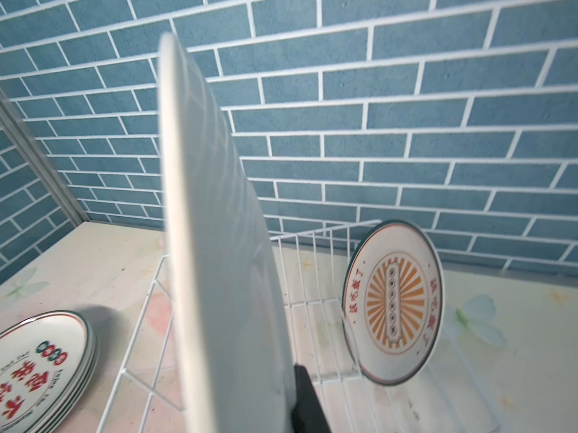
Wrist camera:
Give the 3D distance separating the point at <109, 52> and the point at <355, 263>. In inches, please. 20.6 inches
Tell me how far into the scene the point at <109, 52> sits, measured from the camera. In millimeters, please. 441 millimeters
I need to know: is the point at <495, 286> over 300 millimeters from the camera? yes
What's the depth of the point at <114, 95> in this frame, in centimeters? 48.7 centimeters
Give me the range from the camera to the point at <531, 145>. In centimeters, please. 35.8 centimeters
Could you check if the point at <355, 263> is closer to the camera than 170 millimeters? no
